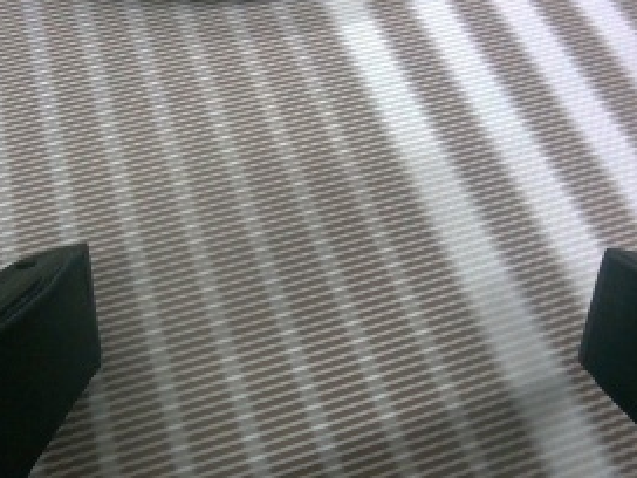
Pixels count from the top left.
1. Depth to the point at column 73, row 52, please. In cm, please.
13.0 cm.
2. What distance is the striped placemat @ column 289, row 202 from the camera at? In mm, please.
115 mm.
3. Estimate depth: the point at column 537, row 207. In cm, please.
11.9 cm.
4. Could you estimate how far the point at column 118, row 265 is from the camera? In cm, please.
10.6 cm.
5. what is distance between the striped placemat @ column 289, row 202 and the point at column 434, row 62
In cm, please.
5.7 cm.
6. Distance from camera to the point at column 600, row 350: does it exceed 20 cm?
No.
